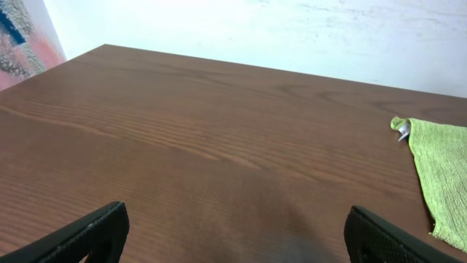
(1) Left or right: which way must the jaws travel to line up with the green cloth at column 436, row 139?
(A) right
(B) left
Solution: (A)
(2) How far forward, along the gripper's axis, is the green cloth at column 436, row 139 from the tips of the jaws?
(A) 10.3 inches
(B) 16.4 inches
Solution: (A)
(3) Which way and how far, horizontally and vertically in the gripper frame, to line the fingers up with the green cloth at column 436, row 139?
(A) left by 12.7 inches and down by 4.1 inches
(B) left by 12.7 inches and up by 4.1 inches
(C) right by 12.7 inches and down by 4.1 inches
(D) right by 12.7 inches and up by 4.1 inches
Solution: (C)
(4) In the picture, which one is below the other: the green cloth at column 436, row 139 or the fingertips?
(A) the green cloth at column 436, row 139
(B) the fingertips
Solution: (B)
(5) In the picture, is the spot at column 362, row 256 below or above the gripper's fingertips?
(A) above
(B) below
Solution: (B)
